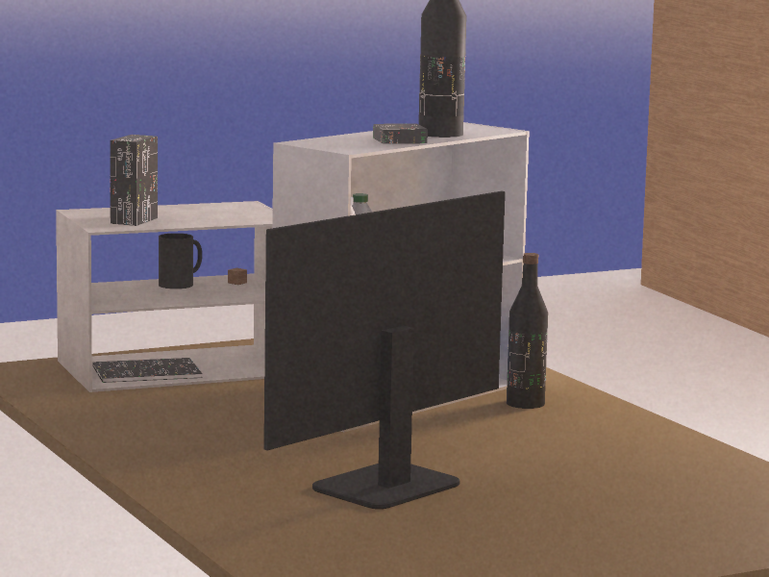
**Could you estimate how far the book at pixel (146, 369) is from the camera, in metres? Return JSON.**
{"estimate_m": 4.36}

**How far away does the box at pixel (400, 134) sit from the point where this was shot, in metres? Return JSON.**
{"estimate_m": 4.04}

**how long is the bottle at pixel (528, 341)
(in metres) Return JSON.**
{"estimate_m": 0.30}

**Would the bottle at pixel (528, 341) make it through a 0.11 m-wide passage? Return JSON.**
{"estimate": true}

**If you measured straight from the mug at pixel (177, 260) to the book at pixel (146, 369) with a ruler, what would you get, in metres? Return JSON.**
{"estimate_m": 0.24}

